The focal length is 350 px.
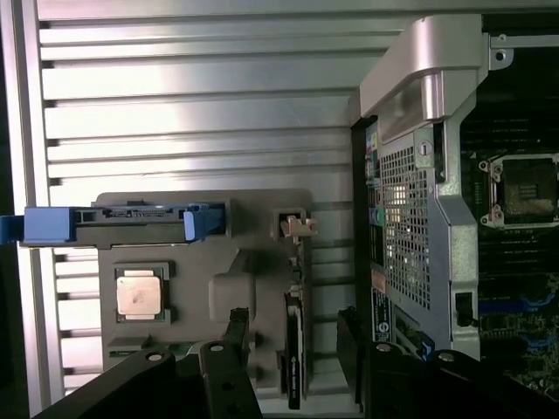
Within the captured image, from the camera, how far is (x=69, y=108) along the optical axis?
0.351 metres

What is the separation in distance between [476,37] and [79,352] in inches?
17.24

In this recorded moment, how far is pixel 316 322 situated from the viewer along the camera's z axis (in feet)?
1.204

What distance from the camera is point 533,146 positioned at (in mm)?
345

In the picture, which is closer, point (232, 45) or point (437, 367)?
point (437, 367)

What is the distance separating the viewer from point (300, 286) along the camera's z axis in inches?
11.20

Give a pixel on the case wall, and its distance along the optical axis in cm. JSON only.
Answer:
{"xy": [410, 218], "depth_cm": 24.7}

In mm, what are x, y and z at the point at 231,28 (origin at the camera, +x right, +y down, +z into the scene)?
(-48, -191, 352)

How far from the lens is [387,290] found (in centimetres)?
30.3

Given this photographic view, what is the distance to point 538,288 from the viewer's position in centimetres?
35.0

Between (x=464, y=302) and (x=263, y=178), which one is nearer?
(x=464, y=302)

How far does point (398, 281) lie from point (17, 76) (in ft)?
1.371

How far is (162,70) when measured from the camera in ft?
1.154

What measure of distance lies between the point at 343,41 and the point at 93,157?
0.936ft

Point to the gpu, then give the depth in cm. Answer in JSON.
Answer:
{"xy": [295, 358], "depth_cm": 28.4}

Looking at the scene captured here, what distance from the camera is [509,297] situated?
0.349m

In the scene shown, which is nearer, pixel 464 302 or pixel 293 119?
pixel 464 302

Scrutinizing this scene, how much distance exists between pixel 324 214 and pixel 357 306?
10.1cm

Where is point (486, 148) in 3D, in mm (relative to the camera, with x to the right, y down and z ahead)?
(210, -65, 344)
